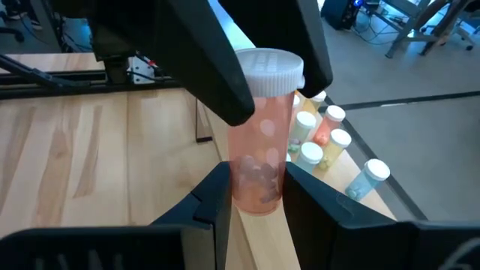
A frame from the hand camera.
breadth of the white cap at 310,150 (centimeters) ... 3
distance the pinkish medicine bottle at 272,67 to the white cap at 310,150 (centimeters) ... 23
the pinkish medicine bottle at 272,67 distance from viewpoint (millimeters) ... 72
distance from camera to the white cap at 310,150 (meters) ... 0.29
